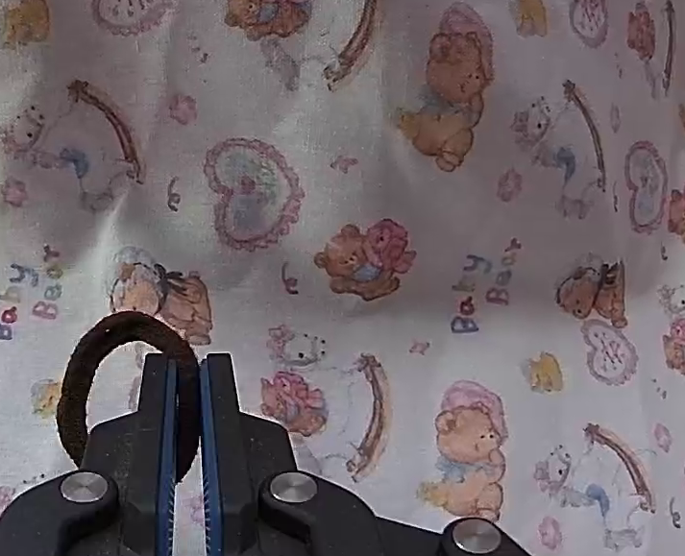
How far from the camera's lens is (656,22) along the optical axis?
0.21 meters

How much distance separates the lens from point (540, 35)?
17.6cm

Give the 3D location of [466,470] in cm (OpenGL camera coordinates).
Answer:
(4.0, -5.8, -17.3)

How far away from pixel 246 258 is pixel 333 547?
0.13m

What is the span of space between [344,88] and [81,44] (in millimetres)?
80

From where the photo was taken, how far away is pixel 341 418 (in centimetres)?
18.0

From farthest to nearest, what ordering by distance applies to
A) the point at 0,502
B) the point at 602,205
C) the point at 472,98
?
the point at 602,205
the point at 472,98
the point at 0,502

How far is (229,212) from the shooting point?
0.19m

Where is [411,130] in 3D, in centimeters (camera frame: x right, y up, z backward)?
(2.1, 4.2, -17.0)

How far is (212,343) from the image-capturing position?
6.84 inches

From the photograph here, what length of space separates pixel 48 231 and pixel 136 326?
0.08 m

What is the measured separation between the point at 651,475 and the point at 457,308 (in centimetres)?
9.8

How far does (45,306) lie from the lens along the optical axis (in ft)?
0.59

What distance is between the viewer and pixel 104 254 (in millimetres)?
181

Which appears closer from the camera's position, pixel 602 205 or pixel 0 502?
pixel 0 502

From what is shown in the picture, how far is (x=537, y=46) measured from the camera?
176 millimetres

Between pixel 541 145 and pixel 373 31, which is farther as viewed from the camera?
pixel 541 145
